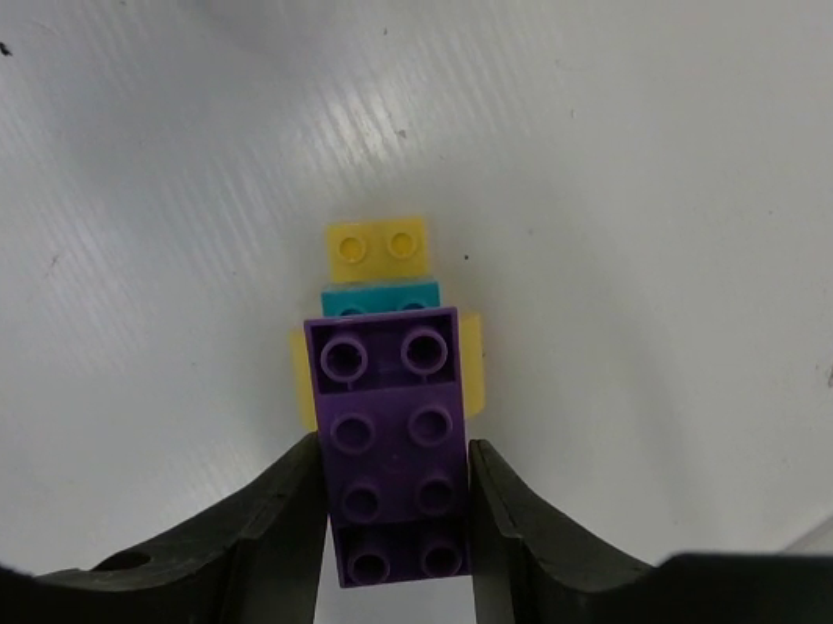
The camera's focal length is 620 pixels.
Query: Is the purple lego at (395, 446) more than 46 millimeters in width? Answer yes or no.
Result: No
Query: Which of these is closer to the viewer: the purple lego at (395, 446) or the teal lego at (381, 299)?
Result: The purple lego
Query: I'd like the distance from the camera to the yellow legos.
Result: 191 millimeters
